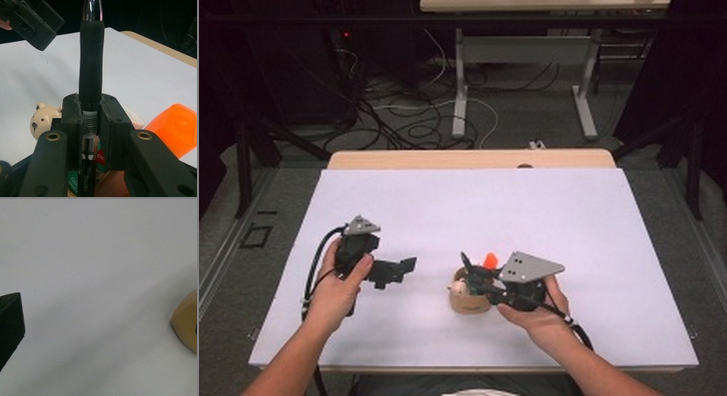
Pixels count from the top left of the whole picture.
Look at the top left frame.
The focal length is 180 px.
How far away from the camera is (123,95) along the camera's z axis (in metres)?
0.312

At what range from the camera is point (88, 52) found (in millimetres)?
88

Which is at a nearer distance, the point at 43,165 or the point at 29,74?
the point at 43,165

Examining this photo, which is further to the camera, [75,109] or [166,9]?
[166,9]

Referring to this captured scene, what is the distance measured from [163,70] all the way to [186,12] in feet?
3.727

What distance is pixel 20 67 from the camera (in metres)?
0.339

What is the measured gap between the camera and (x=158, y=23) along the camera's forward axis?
136.2 centimetres

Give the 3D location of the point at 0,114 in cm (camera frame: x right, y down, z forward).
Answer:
(-13.9, 2.3, 23.6)

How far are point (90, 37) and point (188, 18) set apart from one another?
1.602 meters

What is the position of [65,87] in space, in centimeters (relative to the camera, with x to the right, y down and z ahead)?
(-5.9, -1.9, 30.8)

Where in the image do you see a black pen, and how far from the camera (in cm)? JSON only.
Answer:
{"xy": [90, 70], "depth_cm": 9.0}

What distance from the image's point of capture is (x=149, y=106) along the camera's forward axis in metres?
0.297

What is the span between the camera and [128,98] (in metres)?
0.305

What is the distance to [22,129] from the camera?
0.223 metres

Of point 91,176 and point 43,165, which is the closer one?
point 43,165

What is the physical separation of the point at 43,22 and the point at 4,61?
243 millimetres

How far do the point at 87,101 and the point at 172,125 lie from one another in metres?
0.041

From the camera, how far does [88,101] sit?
93 mm
